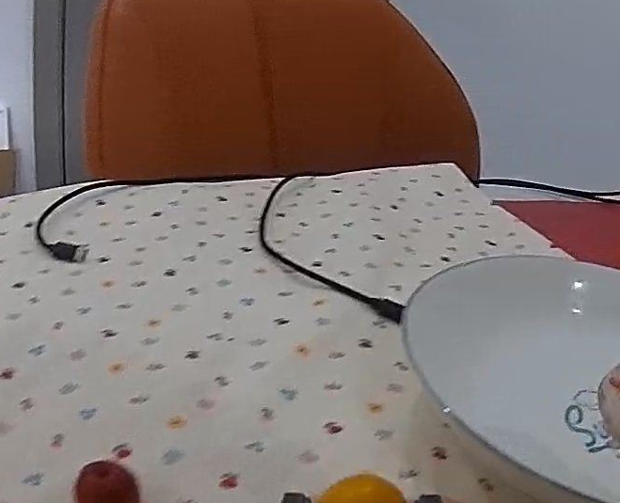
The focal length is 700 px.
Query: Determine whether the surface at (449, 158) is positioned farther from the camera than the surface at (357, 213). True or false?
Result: True
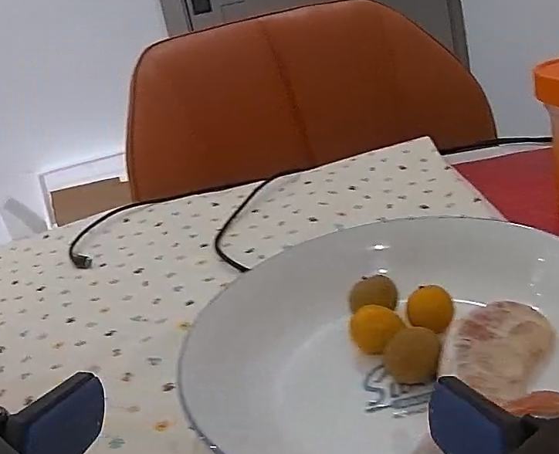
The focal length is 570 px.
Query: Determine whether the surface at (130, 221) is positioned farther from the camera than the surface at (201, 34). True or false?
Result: False
